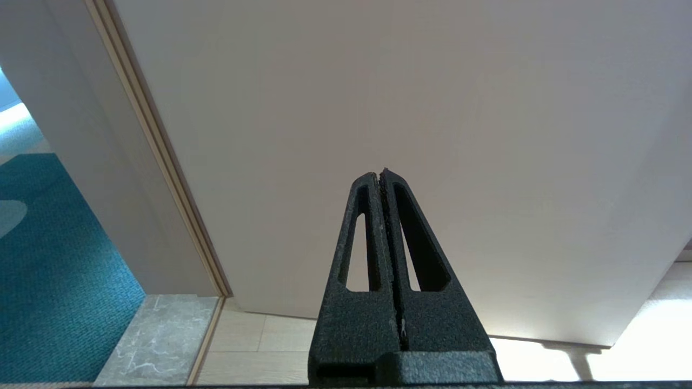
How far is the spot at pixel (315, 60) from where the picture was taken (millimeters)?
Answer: 535
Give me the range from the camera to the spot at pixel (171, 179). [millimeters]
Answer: 737
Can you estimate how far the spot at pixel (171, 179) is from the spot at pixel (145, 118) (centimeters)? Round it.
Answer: 14
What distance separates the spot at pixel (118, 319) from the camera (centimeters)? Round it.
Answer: 98
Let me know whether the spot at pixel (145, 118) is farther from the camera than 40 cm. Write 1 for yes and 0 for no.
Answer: 1
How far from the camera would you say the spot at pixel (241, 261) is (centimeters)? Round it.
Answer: 84
